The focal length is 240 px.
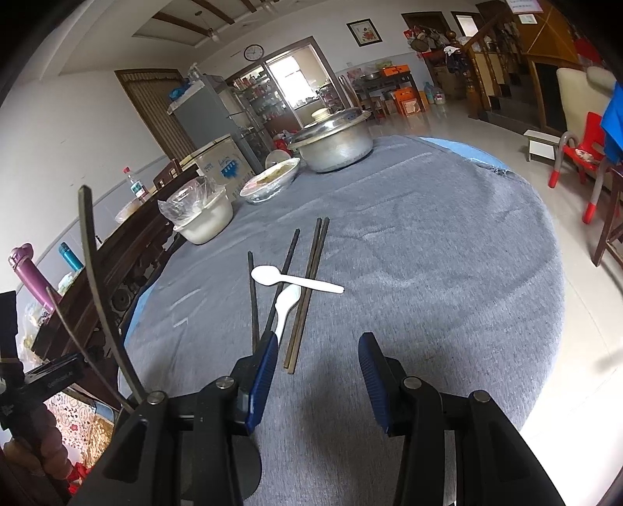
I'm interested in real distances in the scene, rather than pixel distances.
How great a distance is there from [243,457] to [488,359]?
200 millimetres

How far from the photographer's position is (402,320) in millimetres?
193

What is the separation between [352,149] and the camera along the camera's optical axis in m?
0.48

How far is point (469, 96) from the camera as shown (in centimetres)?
187.6

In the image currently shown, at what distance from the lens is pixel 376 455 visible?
125mm

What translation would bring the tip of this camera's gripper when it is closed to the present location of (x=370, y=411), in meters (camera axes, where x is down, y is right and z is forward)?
(0.063, 0.039, 0.022)

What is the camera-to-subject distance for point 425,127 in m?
2.31

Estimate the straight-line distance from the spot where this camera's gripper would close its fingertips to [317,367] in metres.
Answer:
0.08

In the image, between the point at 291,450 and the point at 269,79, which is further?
the point at 269,79

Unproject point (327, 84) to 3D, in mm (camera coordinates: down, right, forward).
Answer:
(-3669, 226, 3546)

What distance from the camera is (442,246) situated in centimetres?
22.7

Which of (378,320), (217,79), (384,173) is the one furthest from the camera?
(217,79)

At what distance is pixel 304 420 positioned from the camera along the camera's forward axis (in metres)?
0.17

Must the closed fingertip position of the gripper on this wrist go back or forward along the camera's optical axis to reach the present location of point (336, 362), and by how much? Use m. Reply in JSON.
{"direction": "forward", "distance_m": 0.065}

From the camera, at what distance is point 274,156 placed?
2455 mm

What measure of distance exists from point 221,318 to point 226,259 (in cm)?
16.3

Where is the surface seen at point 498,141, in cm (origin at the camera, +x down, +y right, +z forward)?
(-120.8, 165.5, 143.6)

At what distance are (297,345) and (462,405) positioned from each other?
17.4cm

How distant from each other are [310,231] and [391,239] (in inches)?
5.47

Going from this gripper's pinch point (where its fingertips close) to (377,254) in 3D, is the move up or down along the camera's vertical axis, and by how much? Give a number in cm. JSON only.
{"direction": "up", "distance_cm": 5.9}

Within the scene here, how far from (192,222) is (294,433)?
1.732 ft

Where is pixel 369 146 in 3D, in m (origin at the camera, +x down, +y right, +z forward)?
(-0.302, 0.127, 0.495)

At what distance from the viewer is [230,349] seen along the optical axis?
0.26 meters

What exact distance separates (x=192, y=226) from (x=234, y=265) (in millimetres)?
233

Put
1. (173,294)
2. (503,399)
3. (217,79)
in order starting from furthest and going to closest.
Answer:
(217,79), (173,294), (503,399)

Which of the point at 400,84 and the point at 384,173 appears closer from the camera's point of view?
the point at 384,173
